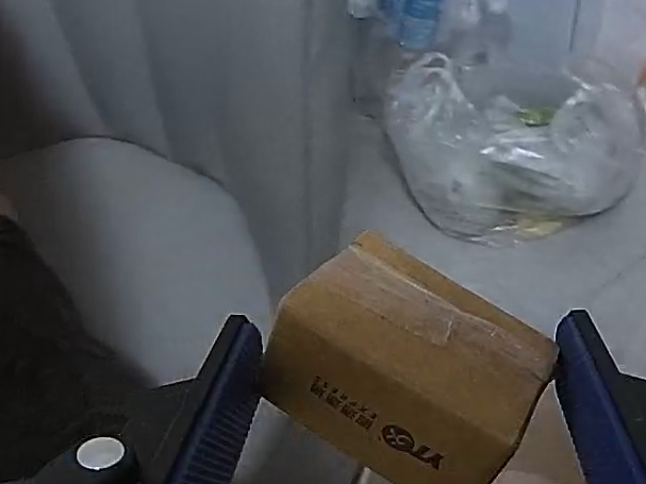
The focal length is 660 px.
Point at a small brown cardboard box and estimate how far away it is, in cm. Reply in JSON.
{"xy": [407, 371], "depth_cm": 10.1}
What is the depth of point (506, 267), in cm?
97.1
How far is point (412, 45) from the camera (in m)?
0.950
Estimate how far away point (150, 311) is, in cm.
45.9
